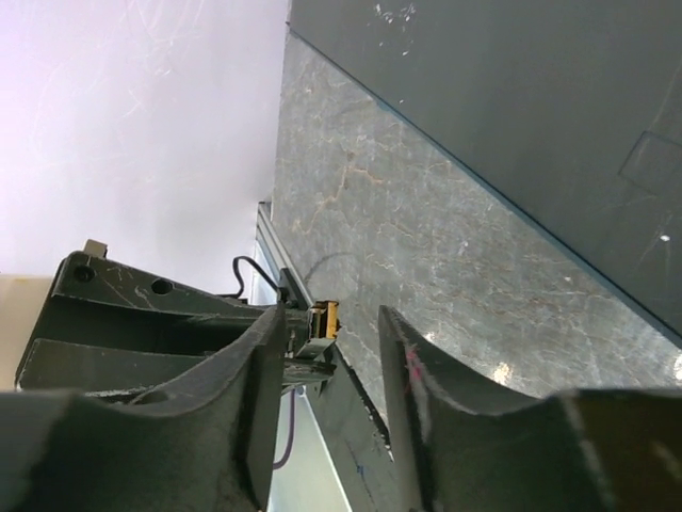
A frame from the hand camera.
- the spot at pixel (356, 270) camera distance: 38.8 cm.
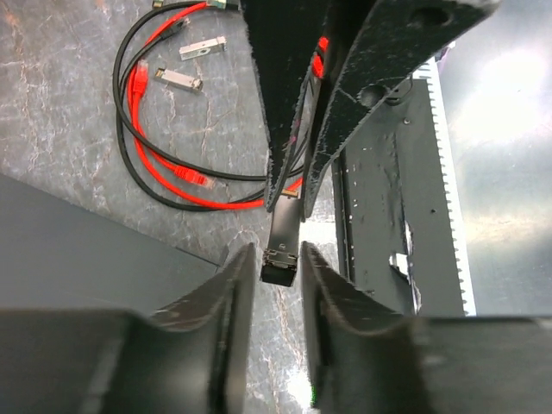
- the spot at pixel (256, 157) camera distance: 37.3 cm.
